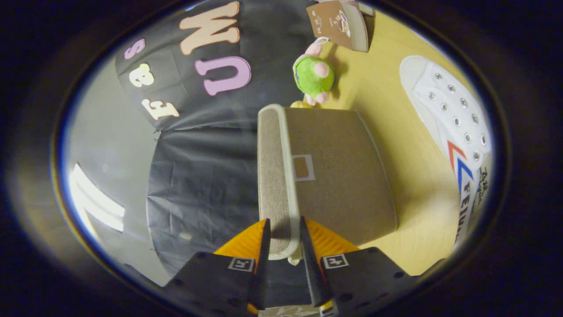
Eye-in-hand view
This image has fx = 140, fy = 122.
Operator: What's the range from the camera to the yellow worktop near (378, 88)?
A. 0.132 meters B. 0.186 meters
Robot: B.
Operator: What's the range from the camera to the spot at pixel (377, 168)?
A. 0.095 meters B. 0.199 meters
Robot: B.
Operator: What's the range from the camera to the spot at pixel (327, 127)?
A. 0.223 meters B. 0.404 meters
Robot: A.
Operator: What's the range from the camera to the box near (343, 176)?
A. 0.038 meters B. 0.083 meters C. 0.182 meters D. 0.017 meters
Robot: C.
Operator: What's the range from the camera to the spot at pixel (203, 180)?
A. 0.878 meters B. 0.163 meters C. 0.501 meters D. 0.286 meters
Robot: A.
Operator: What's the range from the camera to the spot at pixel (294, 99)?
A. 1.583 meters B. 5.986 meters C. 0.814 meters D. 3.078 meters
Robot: C.
